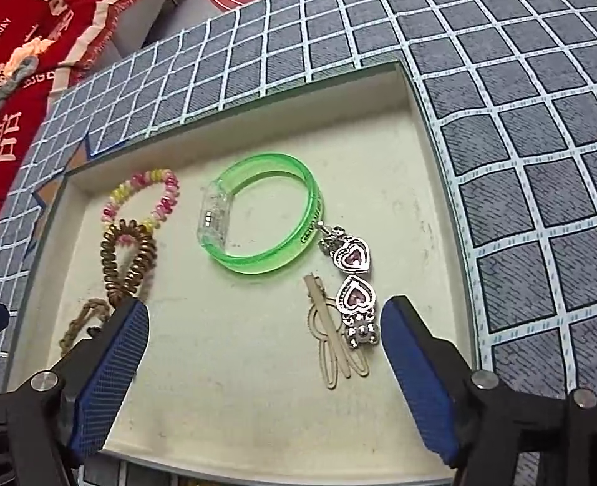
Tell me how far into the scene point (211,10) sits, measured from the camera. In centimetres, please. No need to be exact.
Roughly 165cm.
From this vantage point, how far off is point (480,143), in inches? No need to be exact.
Roughly 8in.
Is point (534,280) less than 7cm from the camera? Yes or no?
No.
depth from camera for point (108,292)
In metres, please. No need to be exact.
Roughly 0.24m.
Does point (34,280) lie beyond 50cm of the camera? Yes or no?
No.
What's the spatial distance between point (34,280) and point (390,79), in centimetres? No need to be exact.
Roughly 29cm.
